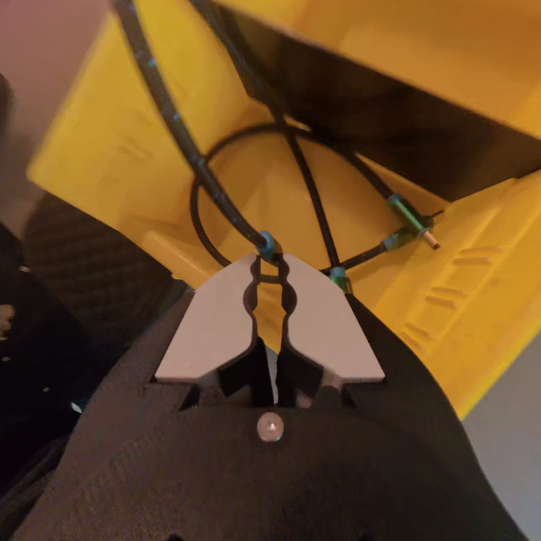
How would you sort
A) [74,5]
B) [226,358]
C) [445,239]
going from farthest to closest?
[74,5]
[445,239]
[226,358]

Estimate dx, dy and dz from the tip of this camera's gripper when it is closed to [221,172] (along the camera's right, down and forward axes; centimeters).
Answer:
(-4.4, -8.0, 6.0)

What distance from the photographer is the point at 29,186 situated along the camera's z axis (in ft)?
0.840

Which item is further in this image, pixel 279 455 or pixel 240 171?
pixel 240 171

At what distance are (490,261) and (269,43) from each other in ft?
0.513

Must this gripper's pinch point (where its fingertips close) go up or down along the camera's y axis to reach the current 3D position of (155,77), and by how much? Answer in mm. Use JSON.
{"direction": "up", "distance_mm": 60}

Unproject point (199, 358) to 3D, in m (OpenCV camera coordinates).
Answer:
(-0.022, 0.027, 0.068)

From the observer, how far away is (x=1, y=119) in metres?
0.265

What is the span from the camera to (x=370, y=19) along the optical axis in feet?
0.595

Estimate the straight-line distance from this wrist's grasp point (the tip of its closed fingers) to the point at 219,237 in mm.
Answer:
77

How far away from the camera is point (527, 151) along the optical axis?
9.7 centimetres

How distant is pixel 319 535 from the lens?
0.121ft

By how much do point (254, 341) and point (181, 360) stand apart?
0.89 inches

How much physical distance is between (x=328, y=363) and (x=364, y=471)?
26mm

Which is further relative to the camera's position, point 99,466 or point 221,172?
point 221,172

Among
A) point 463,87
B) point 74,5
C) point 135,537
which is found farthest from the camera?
point 74,5

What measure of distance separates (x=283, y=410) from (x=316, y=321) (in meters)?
0.035

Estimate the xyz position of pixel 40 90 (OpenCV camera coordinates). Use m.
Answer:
(-0.261, -0.204, 0.258)

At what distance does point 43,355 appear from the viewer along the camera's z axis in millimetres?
284

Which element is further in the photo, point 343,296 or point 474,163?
point 474,163

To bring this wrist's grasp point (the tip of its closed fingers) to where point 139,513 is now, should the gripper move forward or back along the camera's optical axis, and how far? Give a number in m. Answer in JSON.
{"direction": "back", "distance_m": 0.106}

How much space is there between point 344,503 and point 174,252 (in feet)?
0.497

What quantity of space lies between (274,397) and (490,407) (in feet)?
0.496

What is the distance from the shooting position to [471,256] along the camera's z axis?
10.9 centimetres

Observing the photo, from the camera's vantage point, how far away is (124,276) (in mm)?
203

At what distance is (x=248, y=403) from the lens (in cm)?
17.9

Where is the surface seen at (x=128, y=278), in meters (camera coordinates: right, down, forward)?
(-0.126, 0.007, 0.202)
